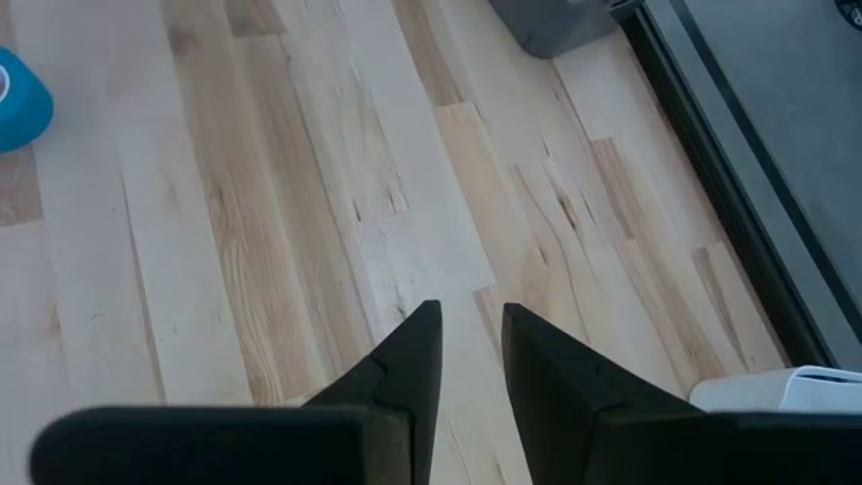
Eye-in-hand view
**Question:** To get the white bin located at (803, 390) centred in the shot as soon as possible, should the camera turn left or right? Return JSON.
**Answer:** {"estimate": "right"}

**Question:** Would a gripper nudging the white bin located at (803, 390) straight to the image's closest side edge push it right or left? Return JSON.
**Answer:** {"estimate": "right"}

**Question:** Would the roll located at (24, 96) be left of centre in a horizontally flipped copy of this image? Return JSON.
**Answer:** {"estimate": "no"}

